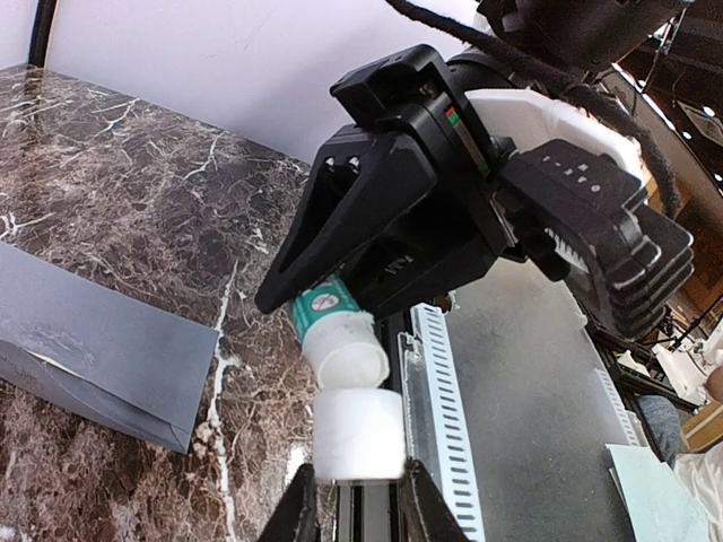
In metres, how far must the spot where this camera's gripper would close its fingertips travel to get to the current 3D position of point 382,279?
0.078

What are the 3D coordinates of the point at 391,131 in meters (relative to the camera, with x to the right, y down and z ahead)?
(0.013, -0.047, 0.122)

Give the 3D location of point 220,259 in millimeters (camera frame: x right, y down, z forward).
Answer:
(-127, -13, 362)

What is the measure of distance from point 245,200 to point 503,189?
403 mm

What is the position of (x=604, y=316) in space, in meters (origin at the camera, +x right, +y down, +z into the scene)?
(0.060, 0.010, 0.078)

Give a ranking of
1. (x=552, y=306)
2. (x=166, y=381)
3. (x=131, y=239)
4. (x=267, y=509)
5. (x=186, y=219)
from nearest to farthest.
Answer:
(x=267, y=509) → (x=166, y=381) → (x=131, y=239) → (x=186, y=219) → (x=552, y=306)

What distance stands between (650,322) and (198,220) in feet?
1.311

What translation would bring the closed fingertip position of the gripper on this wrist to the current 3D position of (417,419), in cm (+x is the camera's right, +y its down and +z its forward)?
(5.4, 7.3, 22.4)

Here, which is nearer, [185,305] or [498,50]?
[498,50]

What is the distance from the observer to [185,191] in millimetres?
417

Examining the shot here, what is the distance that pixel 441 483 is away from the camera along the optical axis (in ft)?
0.896

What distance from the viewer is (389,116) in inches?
4.70

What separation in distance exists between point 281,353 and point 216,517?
0.482 ft

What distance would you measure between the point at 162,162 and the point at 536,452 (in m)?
0.553

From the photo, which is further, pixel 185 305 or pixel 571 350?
pixel 571 350

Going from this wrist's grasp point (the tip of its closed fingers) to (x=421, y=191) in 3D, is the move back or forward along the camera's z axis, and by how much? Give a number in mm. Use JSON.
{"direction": "forward", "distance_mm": 29}

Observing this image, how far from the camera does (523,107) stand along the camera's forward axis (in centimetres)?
10.4

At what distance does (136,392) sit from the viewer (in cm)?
22.0

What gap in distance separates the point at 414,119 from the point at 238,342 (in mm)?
238

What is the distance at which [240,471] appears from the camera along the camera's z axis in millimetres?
218

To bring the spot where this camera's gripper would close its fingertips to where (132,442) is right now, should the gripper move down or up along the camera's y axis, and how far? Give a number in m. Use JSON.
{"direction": "down", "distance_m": 0.050}

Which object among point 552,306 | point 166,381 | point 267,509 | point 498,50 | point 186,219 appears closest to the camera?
point 498,50

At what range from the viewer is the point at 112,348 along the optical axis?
233 millimetres

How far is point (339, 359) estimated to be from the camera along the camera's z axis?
0.346 ft

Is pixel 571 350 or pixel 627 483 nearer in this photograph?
pixel 627 483

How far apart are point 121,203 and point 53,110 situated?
264 mm

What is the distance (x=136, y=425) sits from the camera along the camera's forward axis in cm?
20.4
